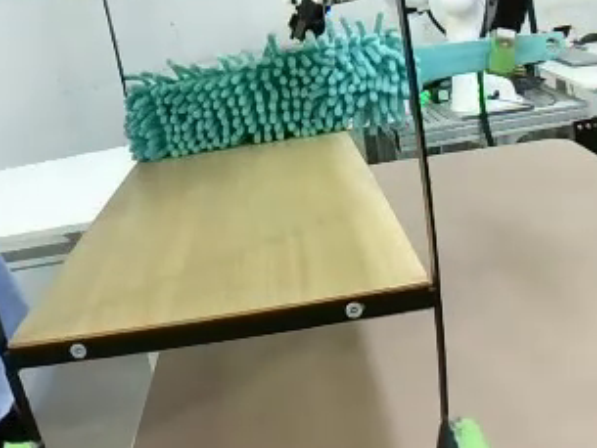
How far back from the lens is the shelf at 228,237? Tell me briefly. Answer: It's roughly 15.8 in from the lens.
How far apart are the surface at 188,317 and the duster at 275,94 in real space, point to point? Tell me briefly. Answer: ~13.2 in
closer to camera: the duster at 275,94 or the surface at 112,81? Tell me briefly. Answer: The nearer one is the duster at 275,94.
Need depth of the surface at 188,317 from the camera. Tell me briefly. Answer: 12.2 in.
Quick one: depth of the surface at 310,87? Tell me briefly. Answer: It's about 23.5 in away.
